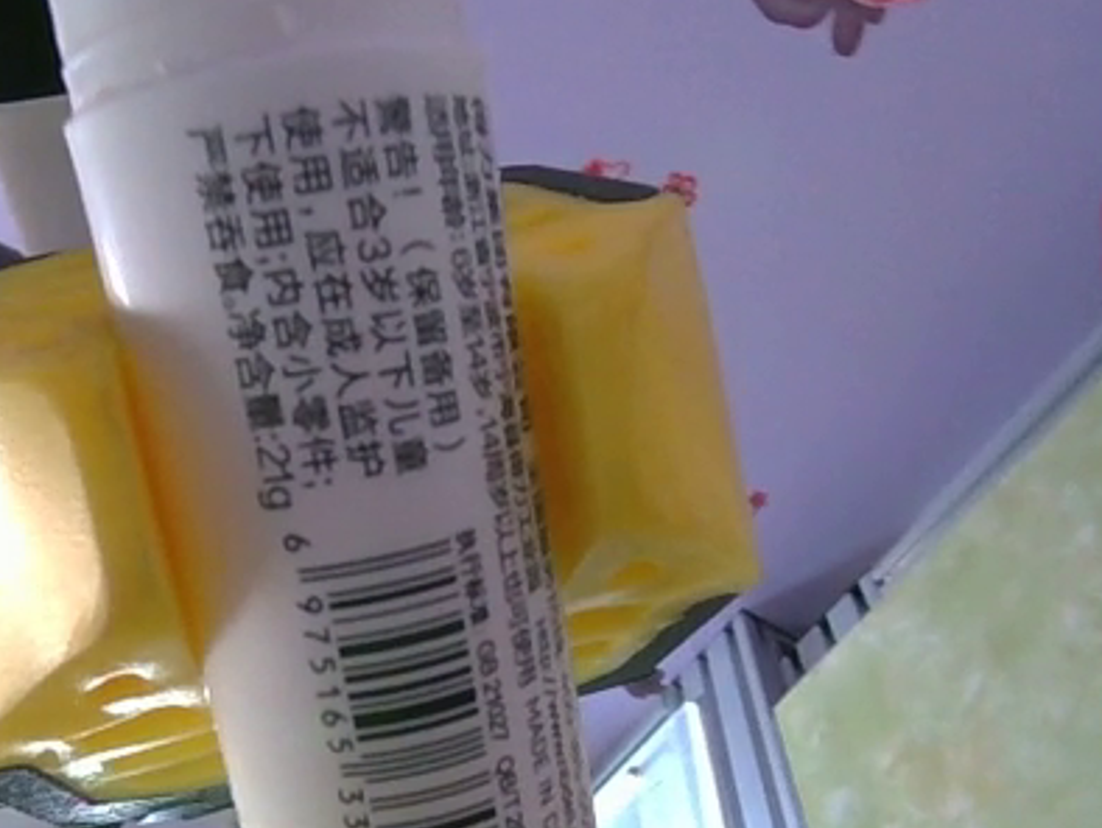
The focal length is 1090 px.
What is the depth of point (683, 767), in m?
0.729
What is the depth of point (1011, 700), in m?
0.496
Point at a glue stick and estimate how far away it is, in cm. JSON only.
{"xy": [345, 462], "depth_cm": 5.8}
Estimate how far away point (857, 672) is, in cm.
60.7
